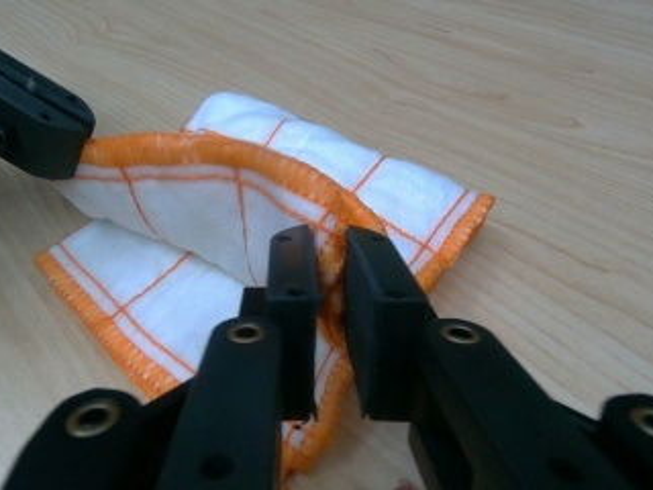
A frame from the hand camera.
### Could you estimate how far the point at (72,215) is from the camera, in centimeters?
Somewhere near 20 cm.

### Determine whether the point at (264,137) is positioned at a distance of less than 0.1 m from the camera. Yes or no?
No.

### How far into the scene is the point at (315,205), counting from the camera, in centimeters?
That's 10 cm.

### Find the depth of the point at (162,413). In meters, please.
The camera is 0.06 m from the point at (162,413).

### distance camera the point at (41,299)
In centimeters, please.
I'd say 17 cm.

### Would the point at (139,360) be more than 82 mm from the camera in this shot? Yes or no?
Yes.

